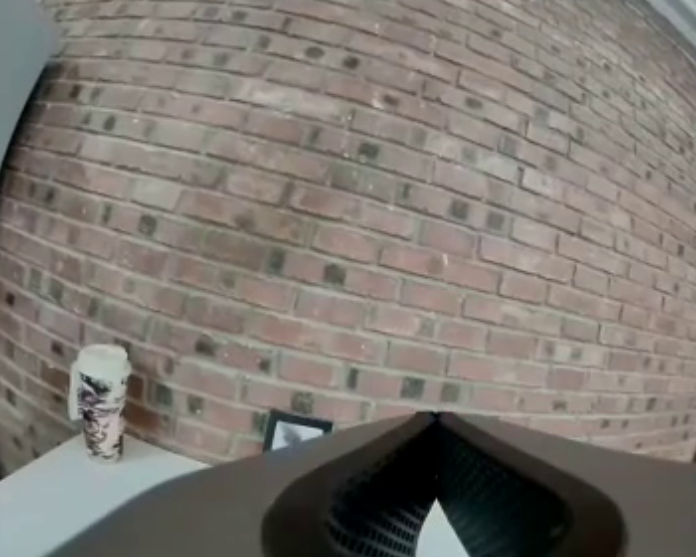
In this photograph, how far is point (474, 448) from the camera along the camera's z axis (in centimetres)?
7.5

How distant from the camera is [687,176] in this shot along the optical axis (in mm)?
512

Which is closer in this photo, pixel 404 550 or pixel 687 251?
pixel 404 550

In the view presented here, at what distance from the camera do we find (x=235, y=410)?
513mm

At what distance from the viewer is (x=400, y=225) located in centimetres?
51.4

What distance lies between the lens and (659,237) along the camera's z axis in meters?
0.512

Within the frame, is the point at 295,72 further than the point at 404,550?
Yes

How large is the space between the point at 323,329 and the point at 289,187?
9.66 inches

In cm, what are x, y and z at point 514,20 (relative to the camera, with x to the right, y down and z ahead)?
(36.2, -63.9, 51.4)

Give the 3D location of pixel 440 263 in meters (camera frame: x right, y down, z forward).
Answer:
(0.162, -0.027, 0.514)

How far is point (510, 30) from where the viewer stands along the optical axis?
1.684 ft

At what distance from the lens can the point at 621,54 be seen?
1.684 ft

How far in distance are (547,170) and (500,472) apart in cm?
64.9

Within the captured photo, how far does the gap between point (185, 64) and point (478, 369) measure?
0.824m

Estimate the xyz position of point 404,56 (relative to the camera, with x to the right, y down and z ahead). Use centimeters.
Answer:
(9.1, -44.6, 51.4)

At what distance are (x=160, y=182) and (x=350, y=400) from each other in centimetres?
51.3

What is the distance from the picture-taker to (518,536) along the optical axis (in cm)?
5.5

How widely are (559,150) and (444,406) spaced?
0.597 metres

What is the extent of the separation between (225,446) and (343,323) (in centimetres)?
31.4

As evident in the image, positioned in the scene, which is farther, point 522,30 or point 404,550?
point 522,30

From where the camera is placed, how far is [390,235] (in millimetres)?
514
